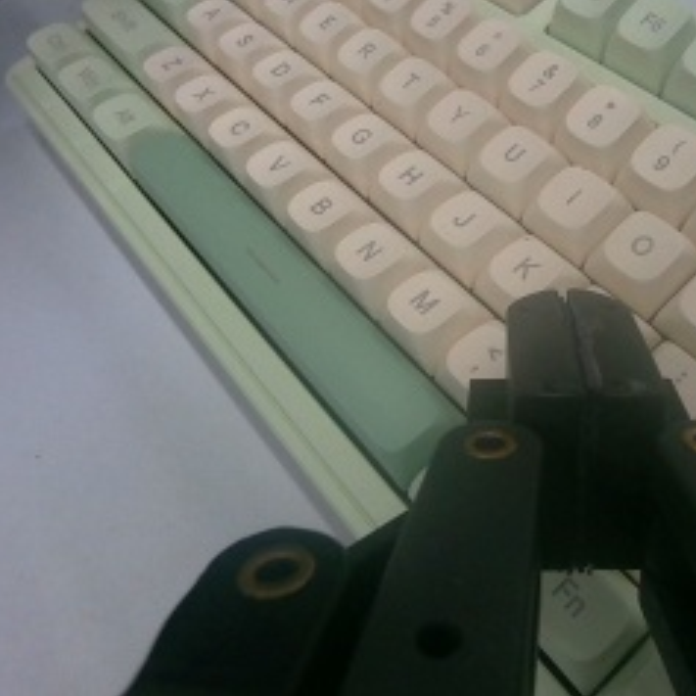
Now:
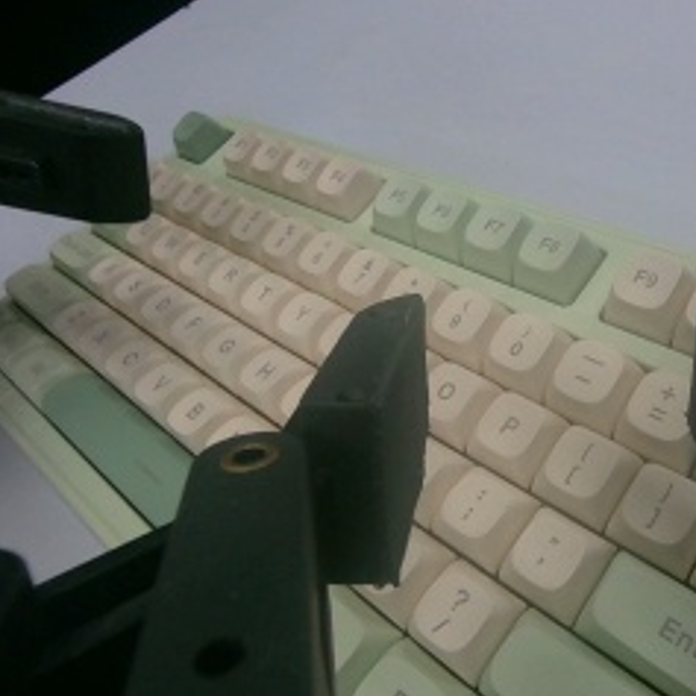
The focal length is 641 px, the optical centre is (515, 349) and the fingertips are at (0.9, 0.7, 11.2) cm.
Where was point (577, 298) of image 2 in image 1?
out of view
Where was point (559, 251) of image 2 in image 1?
out of view
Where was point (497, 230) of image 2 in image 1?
out of view
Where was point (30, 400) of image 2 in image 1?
[111, 152]
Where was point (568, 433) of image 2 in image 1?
out of view
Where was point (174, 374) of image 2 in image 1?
[294, 156]
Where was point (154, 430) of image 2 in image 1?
[263, 217]
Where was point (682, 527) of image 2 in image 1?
out of view
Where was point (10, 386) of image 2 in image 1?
[86, 130]
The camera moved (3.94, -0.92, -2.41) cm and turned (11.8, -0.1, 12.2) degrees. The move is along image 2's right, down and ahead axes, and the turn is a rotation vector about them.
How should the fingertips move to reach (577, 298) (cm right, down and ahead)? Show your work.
Match in image 1: out of view, so can't triangulate
Depth ≈ 16.5 cm
Right of the camera = (x - centre x) * depth / focal length = (577 - 515) * 16.5 / 641 = 1.6 cm
Down from the camera = (y - centre y) * depth / focal length = (298 - 349) * 16.5 / 641 = -1.3 cm
Offset = (right, down, depth) - fingertips = (1.6, -1.3, 16.5) - (0.9, 0.7, 11.2) = (0.7, -2.0, 5.3) cm
If I closed now, would that point be between the fingertips? no
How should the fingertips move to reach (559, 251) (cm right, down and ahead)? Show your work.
Match in image 1: out of view, so can't triangulate
Depth ≈ 16.2 cm
Right of the camera = (x - centre x) * depth / focal length = (559 - 515) * 16.2 / 641 = 1.1 cm
Down from the camera = (y - centre y) * depth / focal length = (251 - 349) * 16.2 / 641 = -2.5 cm
Offset = (right, down, depth) - fingertips = (1.1, -2.5, 16.2) - (0.9, 0.7, 11.2) = (0.2, -3.2, 5.0) cm
If I closed now, would that point be between the fingertips? no
